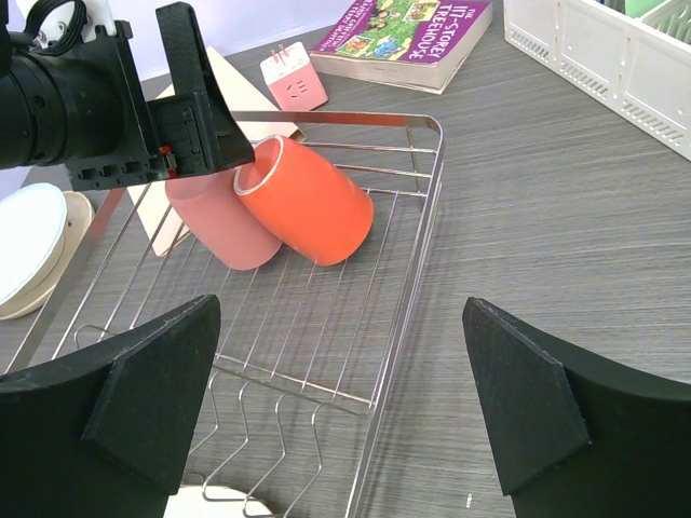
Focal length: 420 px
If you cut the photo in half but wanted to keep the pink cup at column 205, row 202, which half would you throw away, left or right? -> right
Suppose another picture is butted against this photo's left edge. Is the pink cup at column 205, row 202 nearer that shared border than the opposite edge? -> yes
